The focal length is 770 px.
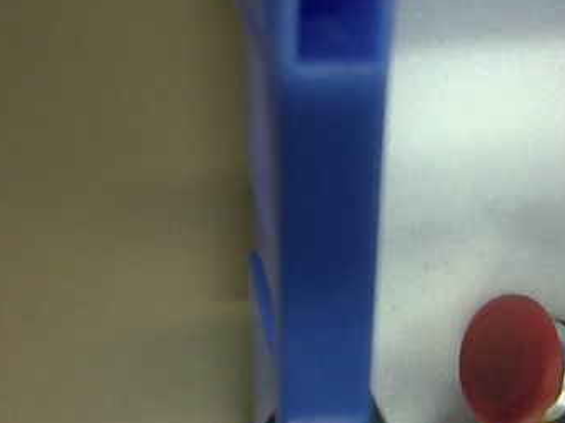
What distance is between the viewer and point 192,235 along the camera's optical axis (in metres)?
0.292

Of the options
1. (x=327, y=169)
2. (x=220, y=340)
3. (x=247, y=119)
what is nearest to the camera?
(x=327, y=169)

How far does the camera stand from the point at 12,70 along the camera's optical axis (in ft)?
0.847

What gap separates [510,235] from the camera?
216 millimetres

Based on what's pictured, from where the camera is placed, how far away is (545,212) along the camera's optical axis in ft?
0.703

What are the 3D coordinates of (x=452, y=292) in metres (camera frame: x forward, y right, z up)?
(0.222, 0.048, -0.023)

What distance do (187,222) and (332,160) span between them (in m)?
0.202

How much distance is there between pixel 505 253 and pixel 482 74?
54 mm

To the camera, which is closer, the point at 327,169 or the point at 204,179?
the point at 327,169

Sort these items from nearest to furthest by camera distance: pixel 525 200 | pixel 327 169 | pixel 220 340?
pixel 327 169, pixel 525 200, pixel 220 340

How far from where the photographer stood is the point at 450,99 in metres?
0.196

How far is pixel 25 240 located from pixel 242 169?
84mm

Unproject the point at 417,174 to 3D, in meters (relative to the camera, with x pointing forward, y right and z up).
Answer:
(0.204, 0.036, 0.010)

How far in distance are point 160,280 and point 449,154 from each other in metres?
0.138

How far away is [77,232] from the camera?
0.936 ft

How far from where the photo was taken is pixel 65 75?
0.856 feet

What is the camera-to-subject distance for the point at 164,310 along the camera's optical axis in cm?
30.4

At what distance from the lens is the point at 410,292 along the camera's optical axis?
0.723 feet

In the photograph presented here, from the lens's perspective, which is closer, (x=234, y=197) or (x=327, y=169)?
(x=327, y=169)

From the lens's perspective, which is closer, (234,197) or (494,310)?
(494,310)

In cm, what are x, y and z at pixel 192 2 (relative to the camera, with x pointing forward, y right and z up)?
(25.6, -3.0, 7.1)

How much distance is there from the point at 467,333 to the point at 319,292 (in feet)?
0.459

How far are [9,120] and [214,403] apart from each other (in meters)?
0.142
